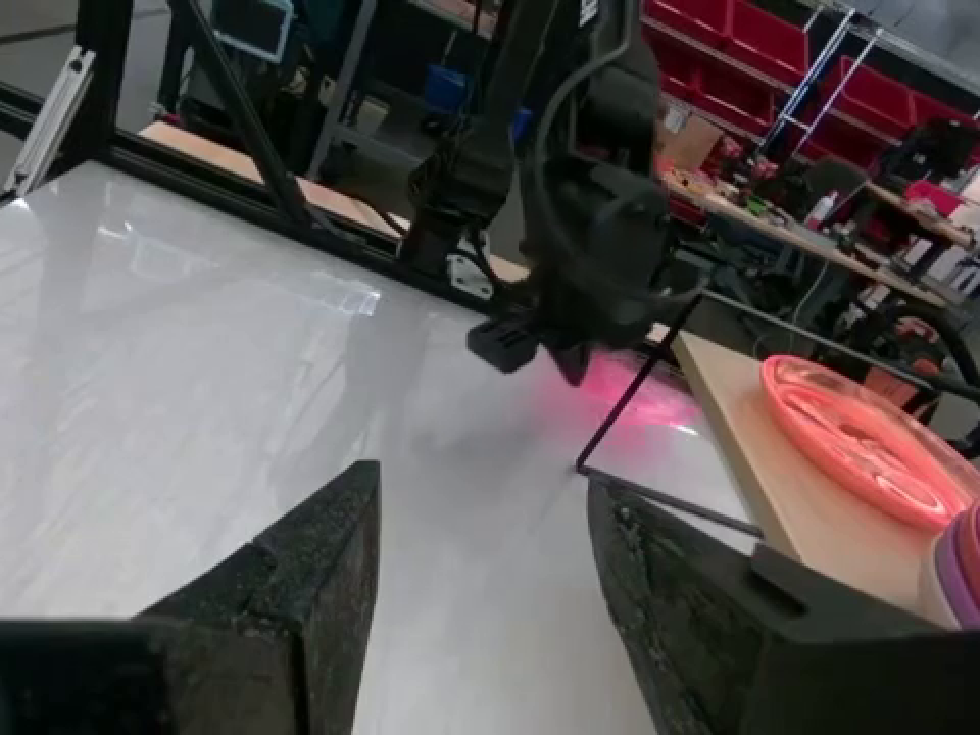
which direction should the gripper slide sideways so it gets closer to the translucent orange plate near column 883, row 456? right
As pictured, is the purple plate near column 964, row 599 to the left or the right of the gripper fingers? right
To put the purple plate near column 964, row 599 at the translucent orange plate near column 883, row 456, which way in the frame must it move? Answer with up or down. up
quick depth q: does the purple plate near column 964, row 599 need to go farther from the cam or closer to the cam to get to the translucent orange plate near column 883, row 456? farther
